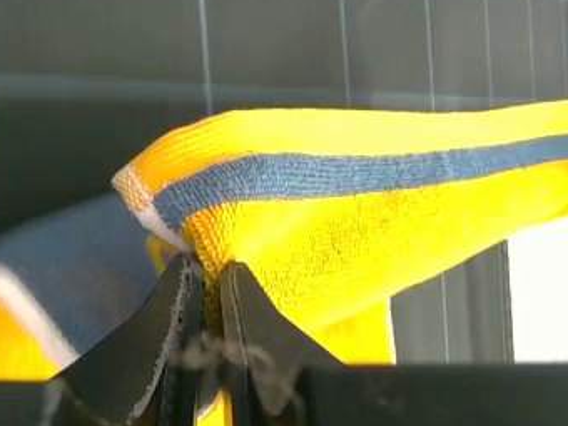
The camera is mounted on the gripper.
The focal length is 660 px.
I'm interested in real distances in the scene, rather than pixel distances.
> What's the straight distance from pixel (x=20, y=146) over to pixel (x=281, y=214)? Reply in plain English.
95mm
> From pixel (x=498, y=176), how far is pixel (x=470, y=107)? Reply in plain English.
Roughly 257mm in a straight line.
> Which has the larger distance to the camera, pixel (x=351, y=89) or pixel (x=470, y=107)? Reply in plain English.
Pixel (x=470, y=107) is the more distant one.
